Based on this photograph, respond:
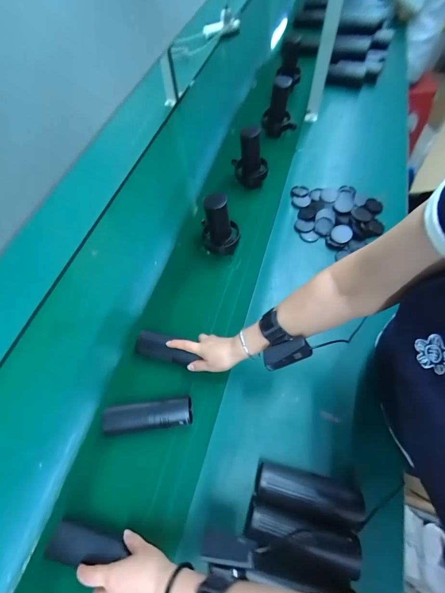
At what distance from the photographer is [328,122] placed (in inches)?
45.05

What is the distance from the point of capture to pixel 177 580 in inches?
13.70

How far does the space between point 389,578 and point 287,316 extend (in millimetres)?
400

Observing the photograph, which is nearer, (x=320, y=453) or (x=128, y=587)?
(x=128, y=587)

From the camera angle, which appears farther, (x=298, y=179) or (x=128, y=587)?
(x=298, y=179)

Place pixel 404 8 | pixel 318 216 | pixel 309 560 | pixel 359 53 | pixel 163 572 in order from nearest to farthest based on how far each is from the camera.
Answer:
pixel 163 572, pixel 309 560, pixel 318 216, pixel 359 53, pixel 404 8

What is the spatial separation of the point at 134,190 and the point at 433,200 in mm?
1268

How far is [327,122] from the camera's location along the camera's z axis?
44.99 inches

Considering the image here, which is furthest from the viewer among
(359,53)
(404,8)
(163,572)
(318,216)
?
(404,8)

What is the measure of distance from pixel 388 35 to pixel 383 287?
1590 millimetres

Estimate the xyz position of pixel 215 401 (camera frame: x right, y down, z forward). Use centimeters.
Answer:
(-1.3, 21.8, 57.3)

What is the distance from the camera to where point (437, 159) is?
3.447ft

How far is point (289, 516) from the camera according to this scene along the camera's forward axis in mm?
439

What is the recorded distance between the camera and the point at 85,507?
0.480 meters

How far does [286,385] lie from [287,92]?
1.015 metres

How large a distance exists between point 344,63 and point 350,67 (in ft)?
0.183

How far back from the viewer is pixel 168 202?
138.6 centimetres

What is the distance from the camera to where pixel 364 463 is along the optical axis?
0.488 meters

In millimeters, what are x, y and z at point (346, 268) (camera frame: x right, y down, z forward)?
(166, -38, 369)

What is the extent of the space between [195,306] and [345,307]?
23.37 inches

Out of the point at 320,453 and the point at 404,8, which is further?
the point at 404,8

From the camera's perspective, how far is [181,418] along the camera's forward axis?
51.4cm

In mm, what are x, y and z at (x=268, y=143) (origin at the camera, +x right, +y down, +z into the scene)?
(174, -574, 1036)
